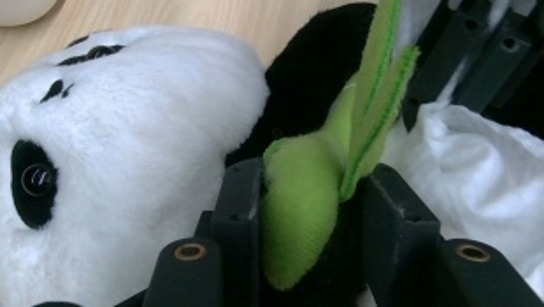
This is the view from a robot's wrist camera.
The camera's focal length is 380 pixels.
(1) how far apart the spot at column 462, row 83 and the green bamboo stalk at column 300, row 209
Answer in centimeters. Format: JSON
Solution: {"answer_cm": 6.5}
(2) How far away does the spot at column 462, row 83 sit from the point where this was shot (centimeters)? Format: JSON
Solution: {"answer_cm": 10.9}
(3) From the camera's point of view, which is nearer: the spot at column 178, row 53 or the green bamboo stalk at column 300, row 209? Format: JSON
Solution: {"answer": "green bamboo stalk at column 300, row 209"}
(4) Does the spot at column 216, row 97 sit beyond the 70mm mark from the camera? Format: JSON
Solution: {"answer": true}
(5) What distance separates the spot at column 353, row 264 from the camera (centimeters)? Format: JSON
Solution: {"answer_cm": 8.4}
